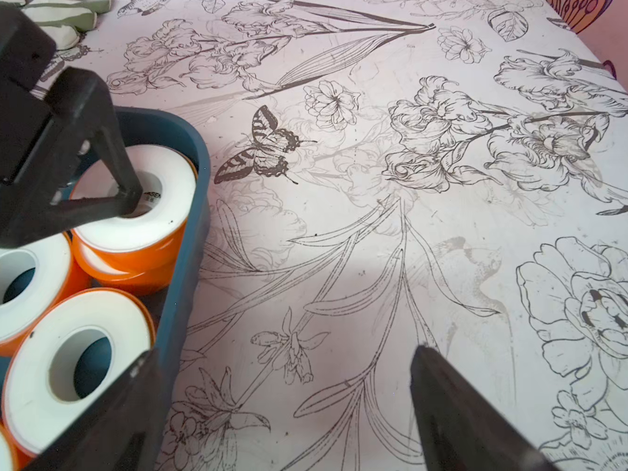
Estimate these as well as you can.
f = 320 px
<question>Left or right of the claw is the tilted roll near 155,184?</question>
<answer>left</answer>
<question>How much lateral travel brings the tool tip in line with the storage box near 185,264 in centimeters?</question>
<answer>left: 4.9cm</answer>
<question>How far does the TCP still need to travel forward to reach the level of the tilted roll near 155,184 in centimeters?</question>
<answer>10.7cm</answer>
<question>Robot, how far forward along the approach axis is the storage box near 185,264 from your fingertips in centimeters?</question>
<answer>5.6cm</answer>
